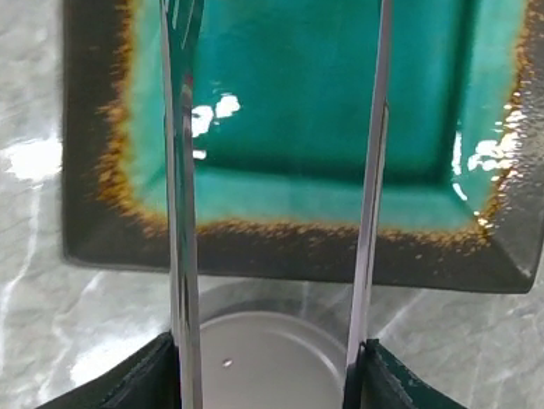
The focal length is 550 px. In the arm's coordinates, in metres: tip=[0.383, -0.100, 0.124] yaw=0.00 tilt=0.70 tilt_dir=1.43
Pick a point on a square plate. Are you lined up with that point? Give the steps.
Square plate: pixel (491, 20)
Where the gripper would land, going straight down: (255, 284)
Gap right in the picture ≈ 0.099 m
Gap up in the picture ≈ 0.112 m
Picture right, in the arm's axes = (cos(yaw), sin(yaw)) = (cos(0.00), sin(0.00)) = (1.000, 0.000)
Picture up, in the arm's axes = (-sin(yaw), cos(yaw)) = (0.000, 1.000)
Move = gap right × picture right + gap up × picture up = 0.099 × (1.000, 0.000) + 0.112 × (0.000, 1.000) = (0.099, 0.112) m
Goal = tip + move = (0.383, -0.100) + (0.099, 0.112) = (0.482, 0.012) m
Distance to move = √(0.099² + 0.112²) = 0.149 m
Lined up (within 0.02 m)? 0.149 ≥ 0.02, so no
